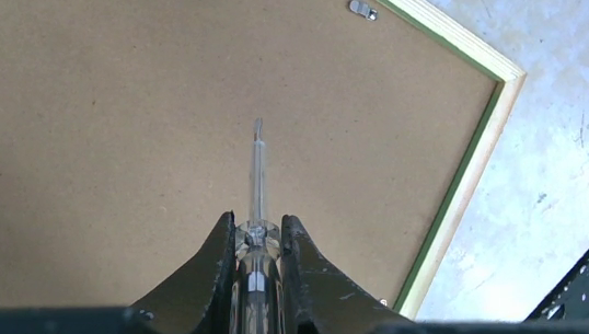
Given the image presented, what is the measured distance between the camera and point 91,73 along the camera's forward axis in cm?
26.7

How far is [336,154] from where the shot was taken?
1.094ft

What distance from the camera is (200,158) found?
0.29 meters

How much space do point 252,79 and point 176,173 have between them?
0.08m

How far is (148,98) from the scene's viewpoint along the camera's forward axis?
0.28m

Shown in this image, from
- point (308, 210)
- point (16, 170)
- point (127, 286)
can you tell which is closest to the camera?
point (16, 170)

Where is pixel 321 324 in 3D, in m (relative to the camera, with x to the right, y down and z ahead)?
(0.004, 0.023, 0.068)

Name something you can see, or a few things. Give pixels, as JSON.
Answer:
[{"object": "clear-handled screwdriver", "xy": [256, 168]}]

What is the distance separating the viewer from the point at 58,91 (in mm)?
264

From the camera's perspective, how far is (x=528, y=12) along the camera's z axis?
0.38 meters

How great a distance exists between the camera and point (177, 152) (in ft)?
0.95

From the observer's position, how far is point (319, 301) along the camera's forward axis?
82 millimetres

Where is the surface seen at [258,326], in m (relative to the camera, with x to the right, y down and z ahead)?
(-0.008, 0.035, 0.103)

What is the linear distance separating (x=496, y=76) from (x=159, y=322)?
1.210 feet

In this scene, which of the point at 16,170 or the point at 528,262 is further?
the point at 528,262

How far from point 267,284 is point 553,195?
15.01 inches

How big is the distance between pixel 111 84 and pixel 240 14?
0.293 ft

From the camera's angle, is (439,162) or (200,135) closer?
(200,135)
